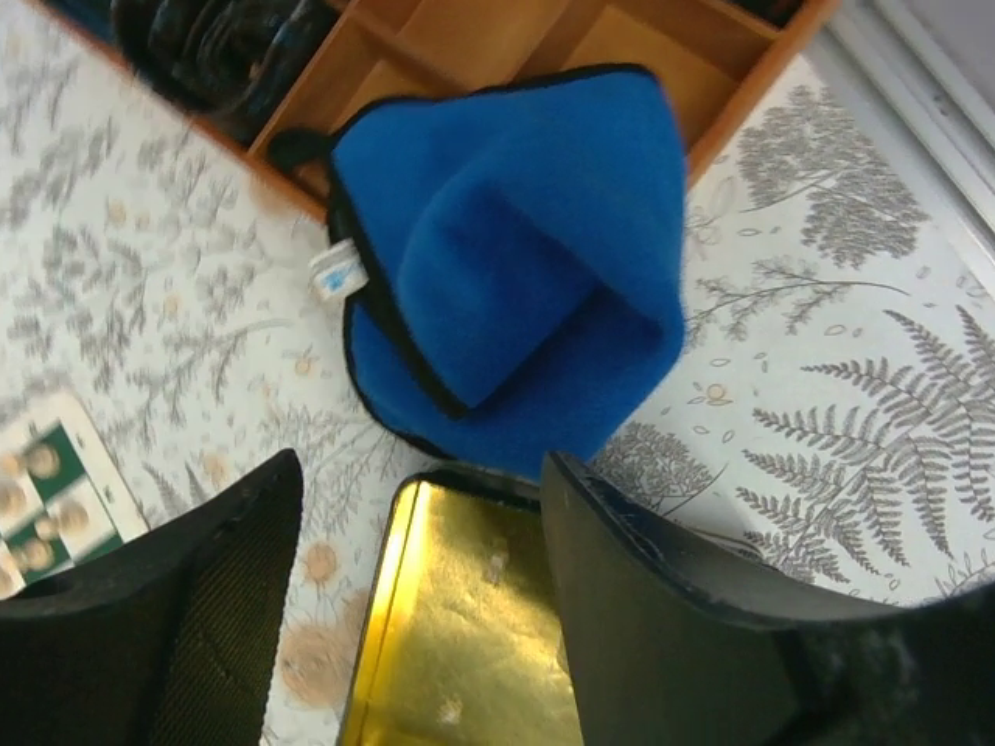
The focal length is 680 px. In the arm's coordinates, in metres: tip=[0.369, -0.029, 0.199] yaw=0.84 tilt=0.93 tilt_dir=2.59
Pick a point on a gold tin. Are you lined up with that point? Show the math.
Gold tin: pixel (462, 679)
Where the gripper would land, going straight down: (496, 437)
Error right in the image ≈ -0.030 m
Error up in the image ≈ -0.127 m
Image right, in the arm's axes = (cos(yaw), sin(yaw)) = (cos(0.84), sin(0.84)) = (0.667, 0.745)
Image up, in the arm's axes = (-sin(yaw), cos(yaw)) = (-0.745, 0.667)
Move = error right * image right + error up * image up = -0.030 * (0.667, 0.745) + (-0.127) * (-0.745, 0.667) = (0.075, -0.107) m
New position = tip + move = (0.369, -0.029) + (0.075, -0.107) = (0.444, -0.136) m
Distance to move = sqrt(0.075^2 + (-0.107)^2) = 0.131 m
Lined up (within 0.02 m)? 0.131 >= 0.02, so no
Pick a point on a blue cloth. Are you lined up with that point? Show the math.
Blue cloth: pixel (509, 187)
Where the gripper would land, going straight down: (496, 437)
Error right in the image ≈ 0.010 m
Error up in the image ≈ 0.084 m
Image right, in the arm's axes = (cos(yaw), sin(yaw)) = (cos(0.84), sin(0.84)) = (0.667, 0.745)
Image up, in the arm's axes = (-sin(yaw), cos(yaw)) = (-0.745, 0.667)
Move = error right * image right + error up * image up = 0.010 * (0.667, 0.745) + 0.084 * (-0.745, 0.667) = (-0.056, 0.063) m
New position = tip + move = (0.369, -0.029) + (-0.056, 0.063) = (0.313, 0.034) m
Distance to move = sqrt((-0.056)^2 + 0.063^2) = 0.084 m
Lined up (within 0.02 m)? 0.084 >= 0.02, so no
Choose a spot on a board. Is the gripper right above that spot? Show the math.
Board: pixel (28, 512)
Where the gripper would land, going straight down: (496, 437)
Error right in the image ≈ -0.297 m
Error up in the image ≈ -0.052 m
Image right, in the arm's axes = (cos(yaw), sin(yaw)) = (cos(0.84), sin(0.84)) = (0.667, 0.745)
Image up, in the arm's axes = (-sin(yaw), cos(yaw)) = (-0.745, 0.667)
Move = error right * image right + error up * image up = -0.297 * (0.667, 0.745) + (-0.052) * (-0.745, 0.667) = (-0.159, -0.256) m
New position = tip + move = (0.369, -0.029) + (-0.159, -0.256) = (0.210, -0.285) m
Distance to move = sqrt((-0.159)^2 + (-0.256)^2) = 0.301 m
Lined up (within 0.02 m)? 0.301 >= 0.02, so no
